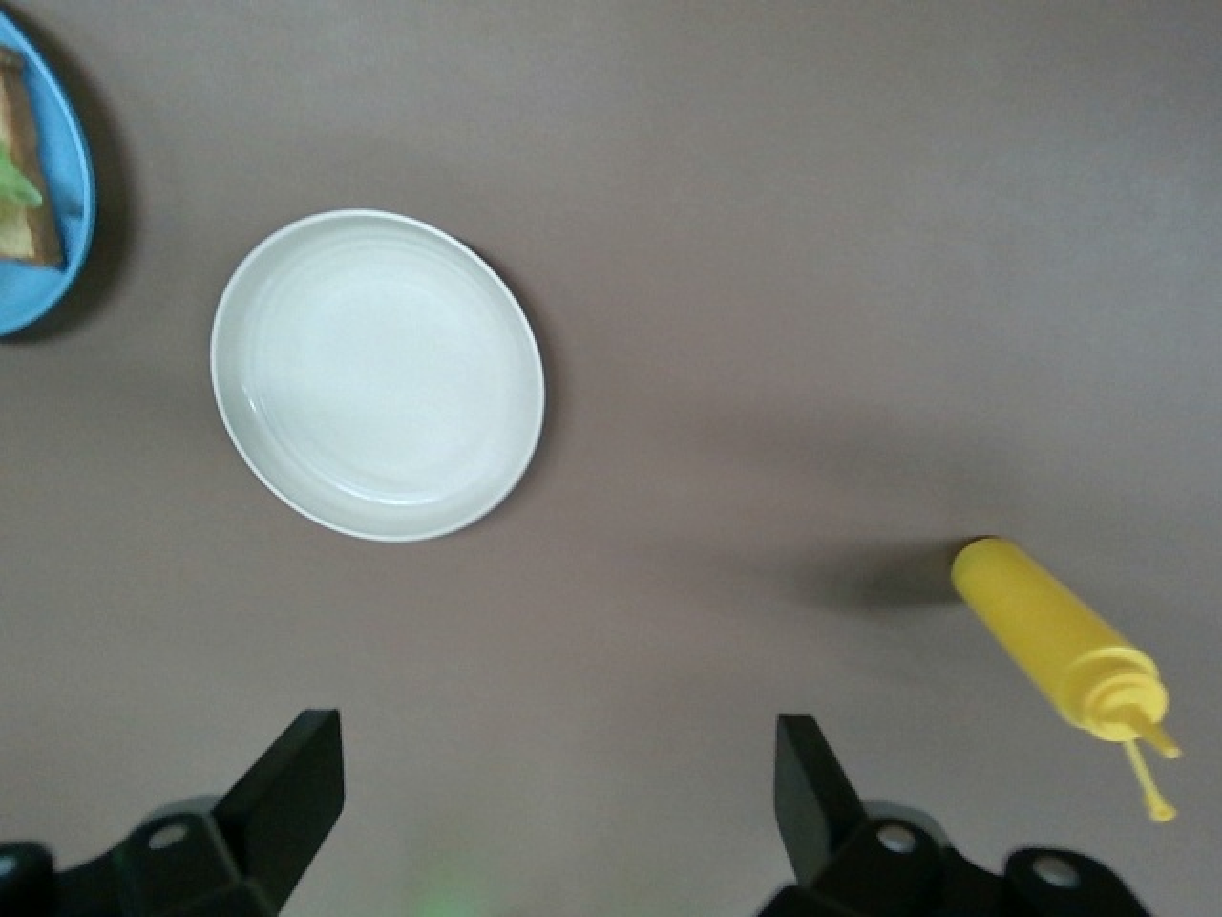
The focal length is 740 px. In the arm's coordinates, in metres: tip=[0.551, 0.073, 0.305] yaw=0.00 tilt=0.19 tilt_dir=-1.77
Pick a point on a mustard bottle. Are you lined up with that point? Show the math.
Mustard bottle: pixel (1060, 640)
Spot straight below the gripper: (611, 409)
Error right in the picture ≈ 0.230 m
Error up in the picture ≈ -0.093 m
Picture right, in the arm's axes = (cos(yaw), sin(yaw)) = (cos(0.00), sin(0.00)) = (1.000, 0.000)
Picture up, in the arm's axes = (-sin(yaw), cos(yaw)) = (0.000, 1.000)
Move = error right · picture right + error up · picture up = 0.230 · (1.000, 0.000) + (-0.093) · (0.000, 1.000) = (0.230, -0.093) m
New position = tip + move = (0.551, 0.073) + (0.230, -0.093) = (0.781, -0.020) m
Length of the move = √(0.230² + (-0.093)²) = 0.248 m
Lined up (within 0.02 m)? 0.248 ≥ 0.02, so no
